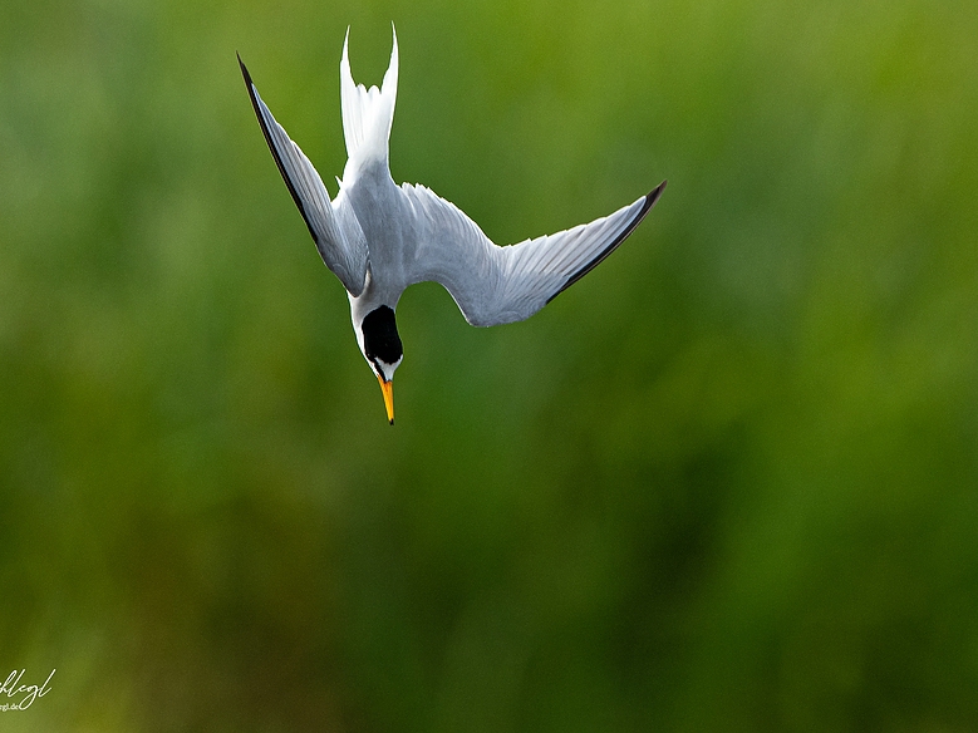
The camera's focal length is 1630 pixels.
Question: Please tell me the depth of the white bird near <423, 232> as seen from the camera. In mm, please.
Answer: 893

